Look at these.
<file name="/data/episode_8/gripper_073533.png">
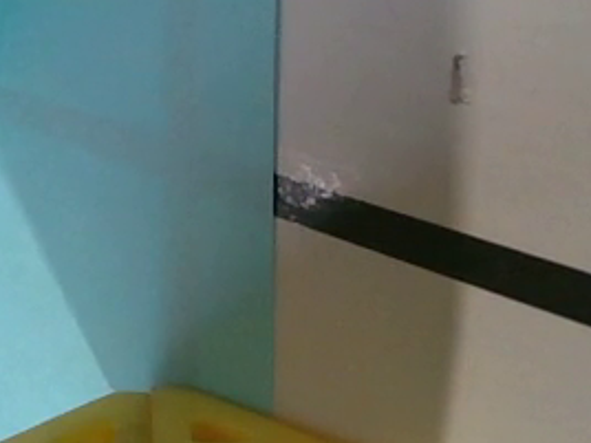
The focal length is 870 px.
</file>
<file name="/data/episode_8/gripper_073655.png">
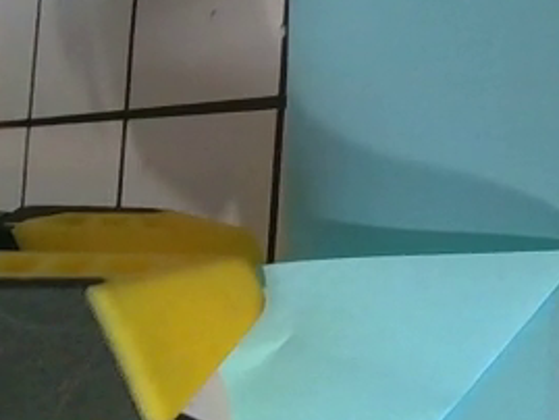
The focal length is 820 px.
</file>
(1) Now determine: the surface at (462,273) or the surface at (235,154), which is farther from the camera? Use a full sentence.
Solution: From the camera's viewpoint, the farther of the surface at (462,273) and the surface at (235,154) is the surface at (235,154).
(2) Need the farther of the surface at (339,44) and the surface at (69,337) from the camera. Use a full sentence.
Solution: Of the surface at (339,44) and the surface at (69,337), the one farther from the camera is the surface at (339,44).
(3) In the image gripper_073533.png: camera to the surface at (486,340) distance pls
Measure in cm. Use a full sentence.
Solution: The scene depth at the surface at (486,340) is 7.1 cm.
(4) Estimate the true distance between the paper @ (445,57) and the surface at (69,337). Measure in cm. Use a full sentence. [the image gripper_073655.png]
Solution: Between the paper @ (445,57) and the surface at (69,337), the distance is 10.2 cm.
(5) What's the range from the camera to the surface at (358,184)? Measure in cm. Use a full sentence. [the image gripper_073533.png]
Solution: The estimated depth of the surface at (358,184) from the camera is 7.2 cm.
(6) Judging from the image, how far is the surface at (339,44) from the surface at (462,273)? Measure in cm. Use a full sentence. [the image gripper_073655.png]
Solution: The actual distance between the surface at (339,44) and the surface at (462,273) is close to 7.4 cm.
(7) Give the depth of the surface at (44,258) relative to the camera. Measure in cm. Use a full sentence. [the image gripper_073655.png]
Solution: The depth of the surface at (44,258) is 19.8 cm.
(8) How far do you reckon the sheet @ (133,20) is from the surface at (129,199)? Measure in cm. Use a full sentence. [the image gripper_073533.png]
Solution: Measured point to point, the sheet @ (133,20) and the surface at (129,199) are 1.9 cm apart.
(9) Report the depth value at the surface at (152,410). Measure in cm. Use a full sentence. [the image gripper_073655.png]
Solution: Looking through the camera, the surface at (152,410) is about 18.0 cm away.
